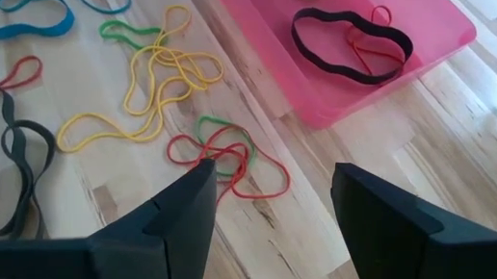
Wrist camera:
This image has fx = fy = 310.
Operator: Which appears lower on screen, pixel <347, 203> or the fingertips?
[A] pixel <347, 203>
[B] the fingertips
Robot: [A]
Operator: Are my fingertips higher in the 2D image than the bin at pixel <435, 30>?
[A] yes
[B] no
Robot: [B]
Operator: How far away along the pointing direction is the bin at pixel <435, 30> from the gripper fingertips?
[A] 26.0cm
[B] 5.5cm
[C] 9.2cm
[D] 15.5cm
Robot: [A]
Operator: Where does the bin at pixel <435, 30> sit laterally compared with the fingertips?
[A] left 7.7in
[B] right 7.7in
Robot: [B]
